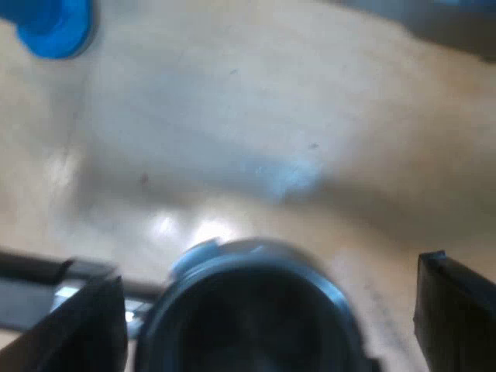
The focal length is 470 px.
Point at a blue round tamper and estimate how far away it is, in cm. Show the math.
Location: (53, 26)
Endpoints: (16, 29), (91, 29)
Size in the image = 91 - 16 = 75 px
Real size: about 4.3 cm
Distance from the camera = focal length * real size / size in the image = 470 * 4.3 / 75 = 26.9 cm
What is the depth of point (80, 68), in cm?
28.5
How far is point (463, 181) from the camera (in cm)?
24.2
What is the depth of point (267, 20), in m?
0.256
